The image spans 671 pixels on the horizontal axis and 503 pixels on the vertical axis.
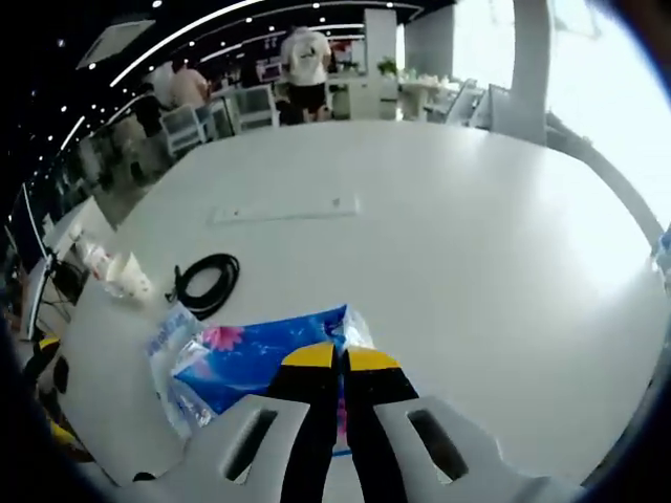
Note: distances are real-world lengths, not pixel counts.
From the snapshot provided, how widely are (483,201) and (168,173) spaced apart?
3.383 ft

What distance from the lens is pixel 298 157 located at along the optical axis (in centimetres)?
54.9

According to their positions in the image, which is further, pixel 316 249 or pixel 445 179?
pixel 445 179

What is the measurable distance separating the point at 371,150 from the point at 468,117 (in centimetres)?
159.0

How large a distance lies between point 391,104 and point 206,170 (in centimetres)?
339.7

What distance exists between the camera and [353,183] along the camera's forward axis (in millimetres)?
436

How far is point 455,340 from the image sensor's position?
21.0 centimetres

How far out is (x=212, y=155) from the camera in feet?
2.23

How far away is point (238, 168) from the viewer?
0.55 meters

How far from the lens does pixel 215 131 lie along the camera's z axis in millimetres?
2606

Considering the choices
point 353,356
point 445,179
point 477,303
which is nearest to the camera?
point 353,356

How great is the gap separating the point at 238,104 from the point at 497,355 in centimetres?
259.7

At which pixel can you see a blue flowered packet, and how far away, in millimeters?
(257, 362), 128 millimeters

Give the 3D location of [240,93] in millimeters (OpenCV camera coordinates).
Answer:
(-1010, -1562, 1697)

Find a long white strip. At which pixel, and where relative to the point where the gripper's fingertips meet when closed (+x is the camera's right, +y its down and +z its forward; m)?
(285, 210), offset (-0.110, -0.123, 0.263)

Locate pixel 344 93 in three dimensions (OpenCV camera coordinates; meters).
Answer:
(0.056, -2.034, 2.438)

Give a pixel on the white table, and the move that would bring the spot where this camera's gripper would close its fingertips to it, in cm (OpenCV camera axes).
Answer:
(461, 241), offset (17.8, -6.5, 18.3)

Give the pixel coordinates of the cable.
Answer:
(207, 283)

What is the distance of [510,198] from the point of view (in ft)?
1.27

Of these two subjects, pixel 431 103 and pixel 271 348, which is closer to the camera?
pixel 271 348

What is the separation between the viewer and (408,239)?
0.32 m
